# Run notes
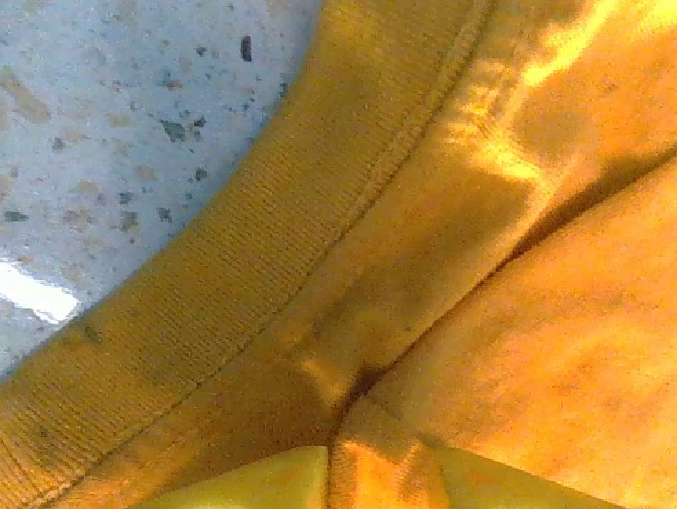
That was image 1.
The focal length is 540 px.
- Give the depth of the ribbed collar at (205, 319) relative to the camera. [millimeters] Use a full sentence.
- Relative to the camera, the ribbed collar at (205, 319) sits at a depth of 88mm.
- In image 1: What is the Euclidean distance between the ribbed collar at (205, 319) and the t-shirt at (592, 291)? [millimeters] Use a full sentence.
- The t-shirt at (592, 291) lies at a distance from the ribbed collar at (205, 319) of about 70mm.
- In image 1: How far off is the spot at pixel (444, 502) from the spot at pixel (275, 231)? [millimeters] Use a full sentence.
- The spot at pixel (444, 502) lies at a distance from the spot at pixel (275, 231) of about 46mm.
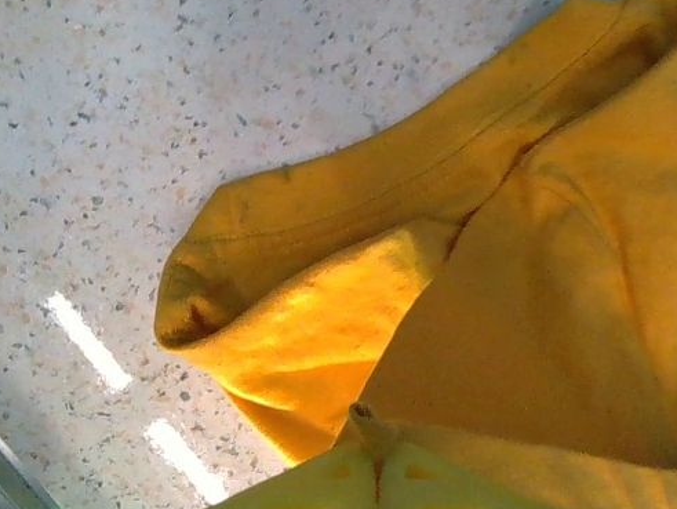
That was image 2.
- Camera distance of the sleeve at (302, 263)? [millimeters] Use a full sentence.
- The range from the camera to the sleeve at (302, 263) is 186mm.
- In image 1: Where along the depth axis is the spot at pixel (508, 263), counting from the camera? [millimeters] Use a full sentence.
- The spot at pixel (508, 263) is at a depth of 94mm.
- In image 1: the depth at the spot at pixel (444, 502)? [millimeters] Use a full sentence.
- From the lens, the spot at pixel (444, 502) is about 69mm away.
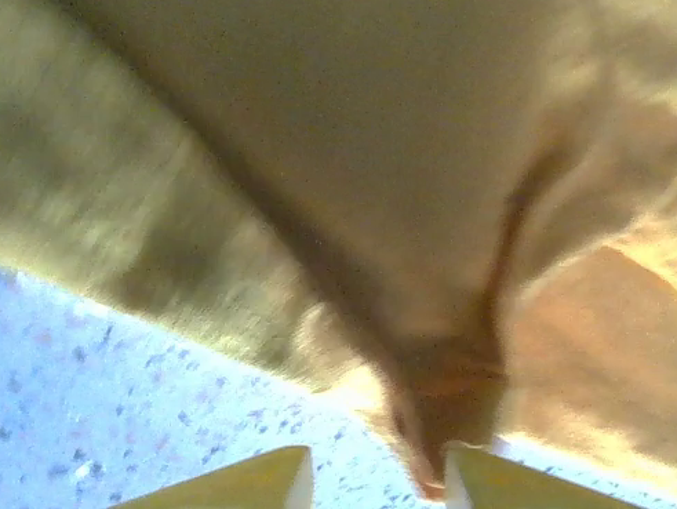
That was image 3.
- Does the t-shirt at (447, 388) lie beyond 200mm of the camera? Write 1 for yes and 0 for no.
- 0
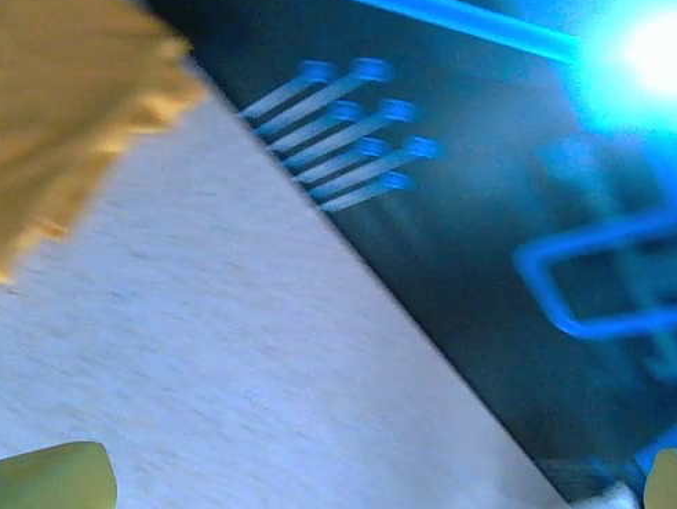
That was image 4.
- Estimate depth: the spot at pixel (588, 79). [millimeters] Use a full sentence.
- The z-distance from the camera to the spot at pixel (588, 79) is 351mm.
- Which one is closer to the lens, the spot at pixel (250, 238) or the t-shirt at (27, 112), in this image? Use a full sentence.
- Comparing the spot at pixel (250, 238) and the t-shirt at (27, 112), the smaller distance from the camera belongs to the t-shirt at (27, 112).
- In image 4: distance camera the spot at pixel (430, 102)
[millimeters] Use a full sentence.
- The spot at pixel (430, 102) appears at a camera distance of 401mm.
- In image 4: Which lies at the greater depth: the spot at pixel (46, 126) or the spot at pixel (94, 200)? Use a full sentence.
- Measured from the camera, the farther of the spot at pixel (46, 126) and the spot at pixel (94, 200) is the spot at pixel (94, 200).
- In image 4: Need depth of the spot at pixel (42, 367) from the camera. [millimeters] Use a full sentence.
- The spot at pixel (42, 367) appears at a camera distance of 302mm.
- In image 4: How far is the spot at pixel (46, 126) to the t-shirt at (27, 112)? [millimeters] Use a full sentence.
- The distance from the spot at pixel (46, 126) to the t-shirt at (27, 112) is 11mm.
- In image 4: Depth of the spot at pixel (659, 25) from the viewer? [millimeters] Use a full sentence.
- The spot at pixel (659, 25) lies at roughly 315mm from the camera.
